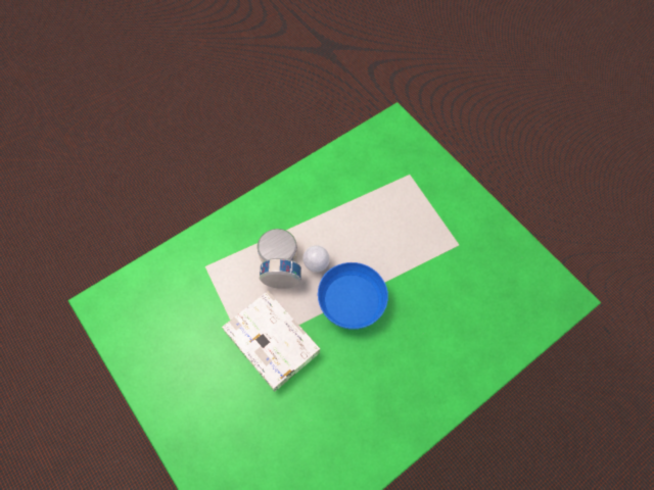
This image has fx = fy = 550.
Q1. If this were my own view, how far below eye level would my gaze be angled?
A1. Around 64 deg

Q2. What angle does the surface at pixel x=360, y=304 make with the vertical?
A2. Around 90 deg

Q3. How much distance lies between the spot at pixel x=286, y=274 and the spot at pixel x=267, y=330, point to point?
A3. Around 5 inches

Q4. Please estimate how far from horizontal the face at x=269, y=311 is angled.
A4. Around 0 deg

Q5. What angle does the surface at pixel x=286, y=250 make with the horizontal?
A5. Around 1 deg

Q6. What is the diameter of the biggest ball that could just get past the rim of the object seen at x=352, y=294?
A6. Around 6 inches

